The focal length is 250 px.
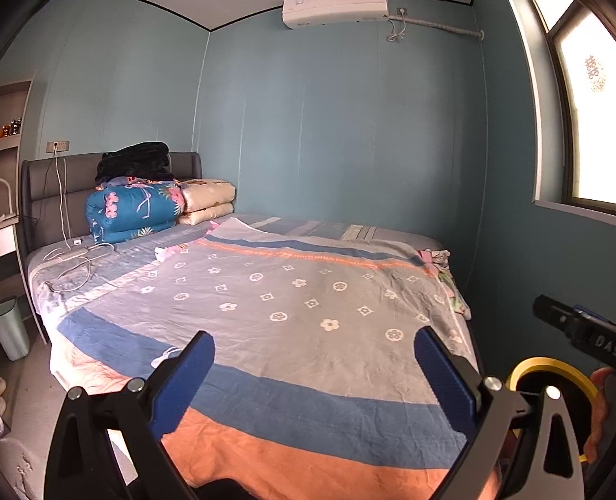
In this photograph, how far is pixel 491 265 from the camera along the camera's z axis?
120.6 cm

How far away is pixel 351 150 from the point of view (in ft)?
5.832

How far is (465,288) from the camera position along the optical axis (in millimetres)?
1646

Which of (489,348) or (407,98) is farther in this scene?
(407,98)

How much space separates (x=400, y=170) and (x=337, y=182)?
49.0 centimetres

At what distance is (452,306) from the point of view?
66.3 centimetres

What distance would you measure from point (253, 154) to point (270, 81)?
715mm

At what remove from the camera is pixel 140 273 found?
32.62 inches

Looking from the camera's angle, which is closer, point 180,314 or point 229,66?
point 180,314

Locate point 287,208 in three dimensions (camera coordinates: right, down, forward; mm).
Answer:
(-176, -355, 2096)

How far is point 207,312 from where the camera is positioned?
0.613 m

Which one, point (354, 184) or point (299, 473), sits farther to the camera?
point (354, 184)

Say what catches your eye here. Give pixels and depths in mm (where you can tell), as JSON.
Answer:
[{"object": "patterned bedspread", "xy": [294, 293], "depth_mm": 738}, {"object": "grey headboard", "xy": [44, 188]}, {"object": "pale floor bin", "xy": [6, 329]}, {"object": "folded blue floral quilt", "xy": [130, 209], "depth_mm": 1167}, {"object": "cream quilt", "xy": [208, 199], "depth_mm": 1829}]

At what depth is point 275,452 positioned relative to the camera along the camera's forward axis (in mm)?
252

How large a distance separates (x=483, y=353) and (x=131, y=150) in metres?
2.449

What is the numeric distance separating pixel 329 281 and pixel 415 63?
182.5 centimetres

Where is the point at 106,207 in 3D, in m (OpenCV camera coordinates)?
(-1.130, -0.254, 1.048)

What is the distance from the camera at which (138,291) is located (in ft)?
2.235
